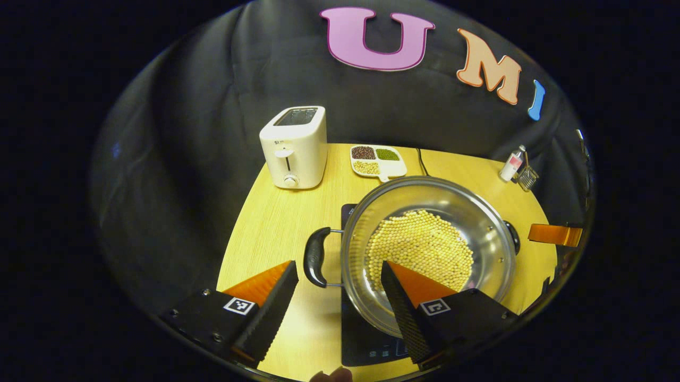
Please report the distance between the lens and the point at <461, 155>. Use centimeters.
54 cm.
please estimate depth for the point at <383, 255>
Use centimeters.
22 cm.
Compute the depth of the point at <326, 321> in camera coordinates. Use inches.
7 in.
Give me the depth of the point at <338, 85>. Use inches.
14 in.
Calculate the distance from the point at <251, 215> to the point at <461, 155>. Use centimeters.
75 cm.
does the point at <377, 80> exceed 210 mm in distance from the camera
Yes.
